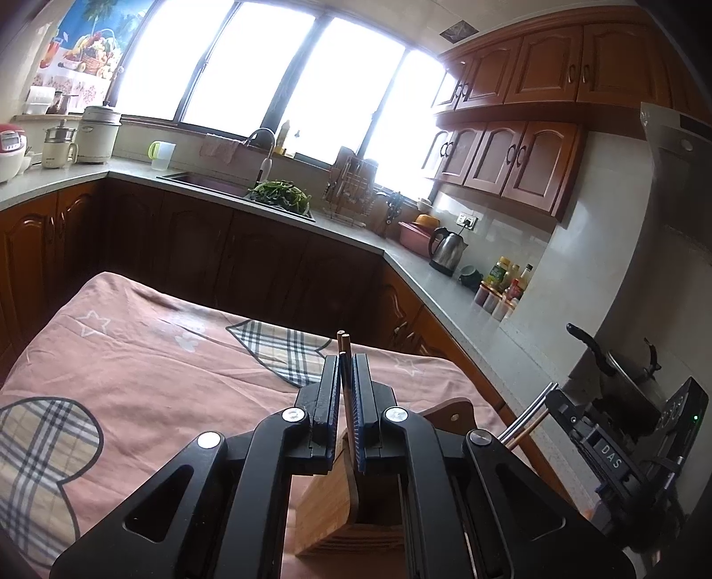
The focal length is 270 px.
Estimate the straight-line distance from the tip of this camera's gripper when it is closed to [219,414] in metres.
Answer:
0.232

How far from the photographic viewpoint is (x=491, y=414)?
463 mm

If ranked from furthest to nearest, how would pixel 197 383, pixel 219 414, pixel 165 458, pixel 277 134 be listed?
pixel 277 134 → pixel 197 383 → pixel 219 414 → pixel 165 458

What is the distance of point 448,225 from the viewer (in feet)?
5.732

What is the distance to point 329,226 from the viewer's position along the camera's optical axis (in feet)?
4.188

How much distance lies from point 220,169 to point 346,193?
2.587 feet

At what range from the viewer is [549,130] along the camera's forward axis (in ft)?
2.392

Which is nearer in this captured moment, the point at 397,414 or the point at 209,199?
the point at 397,414

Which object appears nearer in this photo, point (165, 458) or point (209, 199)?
point (165, 458)

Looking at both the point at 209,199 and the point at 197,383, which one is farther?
the point at 209,199

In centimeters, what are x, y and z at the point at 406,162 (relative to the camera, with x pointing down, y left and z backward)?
(-96.6, -48.0, -185.6)

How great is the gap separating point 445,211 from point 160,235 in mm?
1789

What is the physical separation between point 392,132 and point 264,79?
1006mm

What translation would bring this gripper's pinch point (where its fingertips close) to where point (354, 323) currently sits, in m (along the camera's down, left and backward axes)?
(0.118, -0.061, -1.235)

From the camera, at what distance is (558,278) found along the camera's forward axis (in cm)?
71.9

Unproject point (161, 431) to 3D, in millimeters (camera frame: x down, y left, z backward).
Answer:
(148, 192, -217)

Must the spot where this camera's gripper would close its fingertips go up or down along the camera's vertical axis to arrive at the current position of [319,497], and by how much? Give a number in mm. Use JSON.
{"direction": "down", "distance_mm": 127}

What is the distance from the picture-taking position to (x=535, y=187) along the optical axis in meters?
0.819

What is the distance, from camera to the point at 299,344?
0.473m

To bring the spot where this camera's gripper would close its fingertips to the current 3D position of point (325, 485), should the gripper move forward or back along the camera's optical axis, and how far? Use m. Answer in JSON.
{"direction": "forward", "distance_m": 0.040}

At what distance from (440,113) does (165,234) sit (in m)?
1.671

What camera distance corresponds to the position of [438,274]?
1.310 metres

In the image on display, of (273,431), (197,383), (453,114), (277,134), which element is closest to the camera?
(273,431)

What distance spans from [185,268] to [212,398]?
3.478 feet

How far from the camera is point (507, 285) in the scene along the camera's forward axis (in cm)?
112.2

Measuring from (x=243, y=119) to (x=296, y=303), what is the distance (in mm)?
1315

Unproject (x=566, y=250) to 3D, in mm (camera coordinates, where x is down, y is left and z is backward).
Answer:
(-141, -765, -700)
